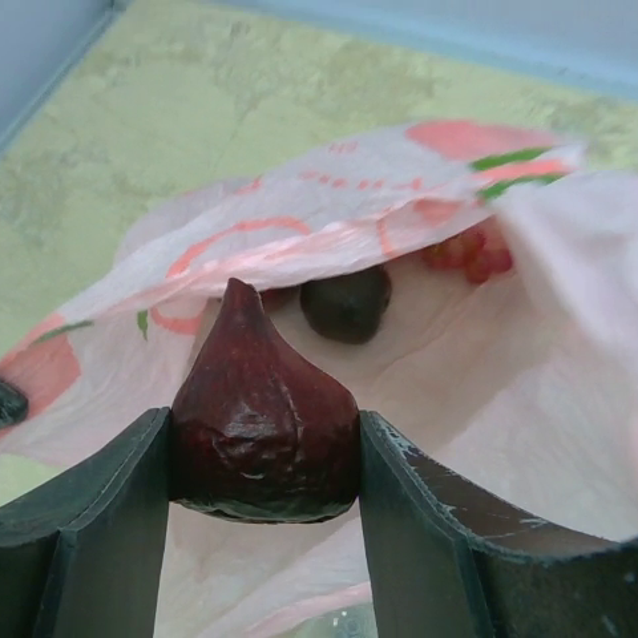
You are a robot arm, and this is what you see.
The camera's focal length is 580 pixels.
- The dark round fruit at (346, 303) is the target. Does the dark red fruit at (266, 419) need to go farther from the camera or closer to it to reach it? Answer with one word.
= farther
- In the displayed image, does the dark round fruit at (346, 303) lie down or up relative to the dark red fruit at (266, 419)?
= up
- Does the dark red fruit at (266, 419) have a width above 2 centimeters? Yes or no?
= Yes.
